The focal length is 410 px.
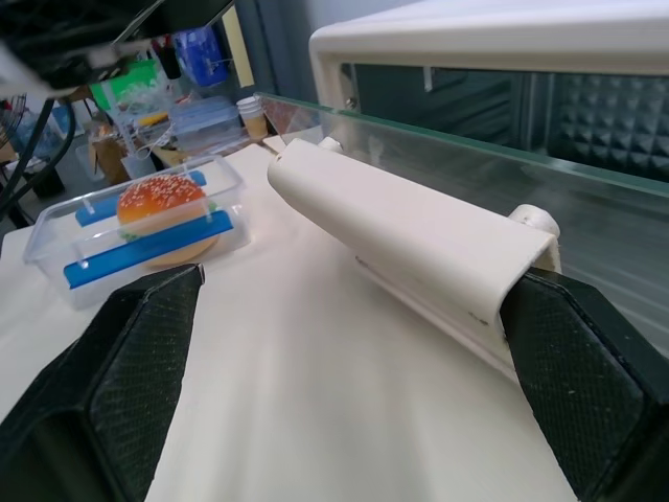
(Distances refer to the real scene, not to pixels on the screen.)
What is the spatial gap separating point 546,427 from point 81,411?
0.077m

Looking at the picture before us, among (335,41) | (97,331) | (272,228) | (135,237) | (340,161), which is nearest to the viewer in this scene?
(97,331)

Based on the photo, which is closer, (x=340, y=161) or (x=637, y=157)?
(x=340, y=161)

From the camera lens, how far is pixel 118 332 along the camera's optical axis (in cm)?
6.4

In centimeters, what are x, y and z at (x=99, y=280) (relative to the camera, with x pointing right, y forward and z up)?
(-20.2, 35.9, -2.8)

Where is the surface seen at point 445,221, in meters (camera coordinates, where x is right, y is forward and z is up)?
(0.030, 0.104, 0.007)

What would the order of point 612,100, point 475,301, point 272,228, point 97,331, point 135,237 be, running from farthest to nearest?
1. point 272,228
2. point 135,237
3. point 612,100
4. point 475,301
5. point 97,331

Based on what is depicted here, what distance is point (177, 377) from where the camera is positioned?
3.27 inches

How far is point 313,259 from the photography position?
37.5cm

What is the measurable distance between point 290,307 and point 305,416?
10.2 cm

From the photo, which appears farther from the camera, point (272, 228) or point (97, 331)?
point (272, 228)

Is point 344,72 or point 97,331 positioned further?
point 344,72

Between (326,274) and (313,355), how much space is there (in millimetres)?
93

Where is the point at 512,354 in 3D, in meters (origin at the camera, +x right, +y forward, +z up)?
(0.039, 0.086, -0.022)

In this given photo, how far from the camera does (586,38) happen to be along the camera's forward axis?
0.117 meters

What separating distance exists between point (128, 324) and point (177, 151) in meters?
1.222

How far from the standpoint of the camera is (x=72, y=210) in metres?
0.427

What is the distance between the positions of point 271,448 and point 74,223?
34.7 cm

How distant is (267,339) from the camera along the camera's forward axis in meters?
0.294

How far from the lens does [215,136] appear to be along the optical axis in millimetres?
1024

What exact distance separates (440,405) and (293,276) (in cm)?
17.6

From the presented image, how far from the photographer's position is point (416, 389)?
23.1 cm

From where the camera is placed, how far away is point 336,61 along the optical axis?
23.2cm
